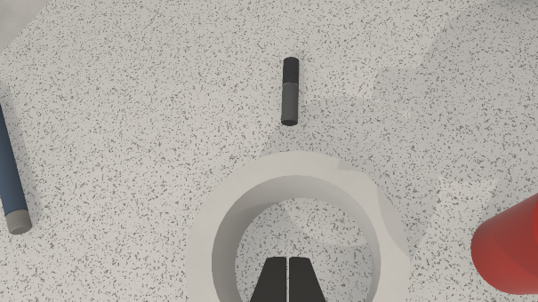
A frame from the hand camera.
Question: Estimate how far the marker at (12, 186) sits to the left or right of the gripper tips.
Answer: 16.9 centimeters to the left

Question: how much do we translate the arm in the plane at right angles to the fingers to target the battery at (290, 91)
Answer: 0.1 centimeters to the right / 1.8 centimeters up

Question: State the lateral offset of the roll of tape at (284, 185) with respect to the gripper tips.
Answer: 0.2 centimeters to the left

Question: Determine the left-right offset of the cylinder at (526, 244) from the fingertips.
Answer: 9.0 centimeters to the right

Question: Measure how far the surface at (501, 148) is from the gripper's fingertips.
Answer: ~16.4 centimeters

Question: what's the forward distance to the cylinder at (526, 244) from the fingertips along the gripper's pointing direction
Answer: ~1.7 centimeters

